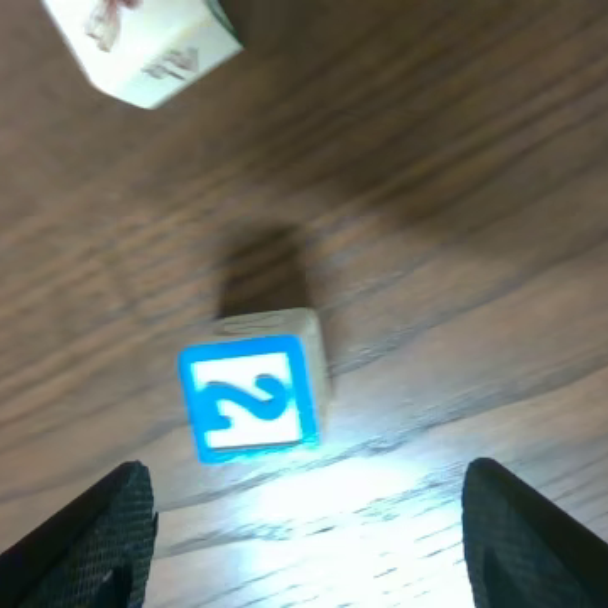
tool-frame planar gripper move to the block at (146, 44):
Left by 3 cm and up by 7 cm
